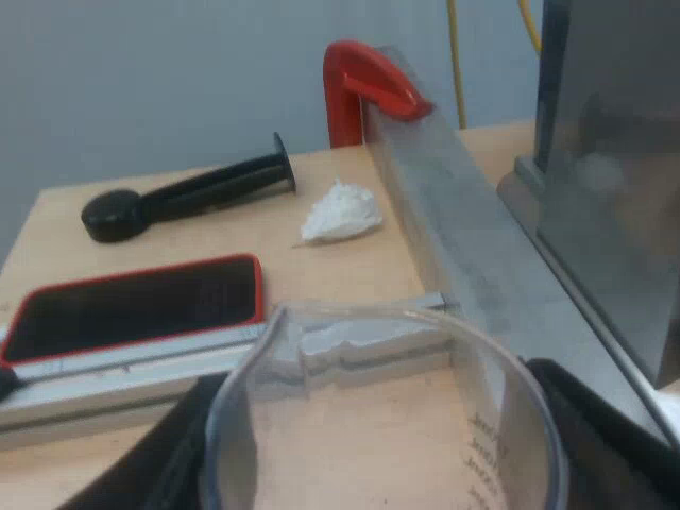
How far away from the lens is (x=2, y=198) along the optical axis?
104.1 cm

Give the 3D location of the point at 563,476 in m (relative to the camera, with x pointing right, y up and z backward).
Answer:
(0.030, -0.029, -0.091)

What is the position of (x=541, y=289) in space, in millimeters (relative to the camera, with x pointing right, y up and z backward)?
(91, -9, -306)

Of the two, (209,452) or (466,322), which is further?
(466,322)

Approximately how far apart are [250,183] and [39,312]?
0.557 feet

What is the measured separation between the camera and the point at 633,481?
3.01 inches

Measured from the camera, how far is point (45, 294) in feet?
1.286

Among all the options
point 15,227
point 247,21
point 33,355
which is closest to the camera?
point 33,355

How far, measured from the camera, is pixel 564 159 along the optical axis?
12.10 inches

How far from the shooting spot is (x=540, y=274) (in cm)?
31.5

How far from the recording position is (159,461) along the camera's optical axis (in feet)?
0.261

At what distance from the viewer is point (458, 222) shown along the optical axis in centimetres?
35.8

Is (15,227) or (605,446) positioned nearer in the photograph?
(605,446)

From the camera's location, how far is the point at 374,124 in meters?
0.482

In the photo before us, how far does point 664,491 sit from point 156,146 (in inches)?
40.32

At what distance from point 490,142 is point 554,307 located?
26.3 centimetres

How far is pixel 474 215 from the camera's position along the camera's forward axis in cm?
36.2

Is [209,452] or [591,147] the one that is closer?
[209,452]

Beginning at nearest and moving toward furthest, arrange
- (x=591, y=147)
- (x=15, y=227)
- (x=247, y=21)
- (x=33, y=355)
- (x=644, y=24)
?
1. (x=644, y=24)
2. (x=591, y=147)
3. (x=33, y=355)
4. (x=247, y=21)
5. (x=15, y=227)

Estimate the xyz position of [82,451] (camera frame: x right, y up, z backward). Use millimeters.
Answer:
(-128, -87, -313)

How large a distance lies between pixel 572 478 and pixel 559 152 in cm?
24.7

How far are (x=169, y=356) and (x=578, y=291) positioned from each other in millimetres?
202
